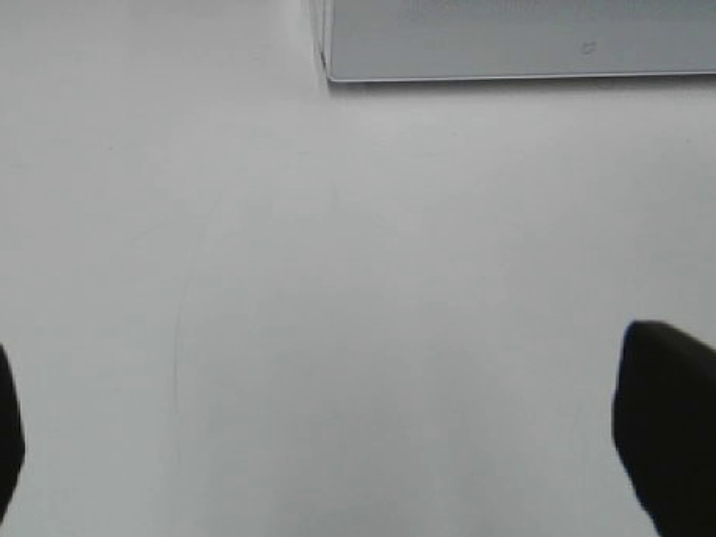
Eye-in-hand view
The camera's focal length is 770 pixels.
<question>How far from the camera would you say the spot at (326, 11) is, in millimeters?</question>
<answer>approximately 490 mm</answer>
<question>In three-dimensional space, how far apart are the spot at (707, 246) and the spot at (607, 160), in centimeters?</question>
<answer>approximately 8.3 cm</answer>
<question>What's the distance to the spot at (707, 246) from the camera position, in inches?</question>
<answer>approximately 18.7 in</answer>
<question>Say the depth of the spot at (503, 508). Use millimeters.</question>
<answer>approximately 370 mm</answer>
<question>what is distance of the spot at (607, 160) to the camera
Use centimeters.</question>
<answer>approximately 51.4 cm</answer>
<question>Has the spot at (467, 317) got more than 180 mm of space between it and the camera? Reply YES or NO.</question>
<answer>YES</answer>
